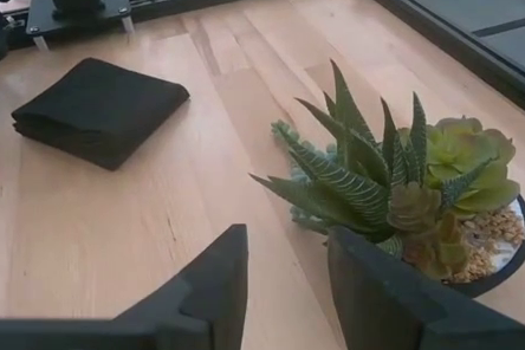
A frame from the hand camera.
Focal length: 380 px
Question: Which direction and how far sideways to align the fingertips with the potted succulent? Roughly is fine. Don't use digits.
Answer: Right: five centimetres

Question: how much further forward from the jaw tips to the potted succulent
Roughly is fine. Don't use digits.
Answer: Five centimetres

Question: If you want to line up with the folded black cloth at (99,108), is it a left or a right move?
Answer: Left

Question: How far in the gripper's pointing direction does the folded black cloth lie beyond the fingertips? Roughly is fine. Don't use digits.
Answer: Twenty-three centimetres

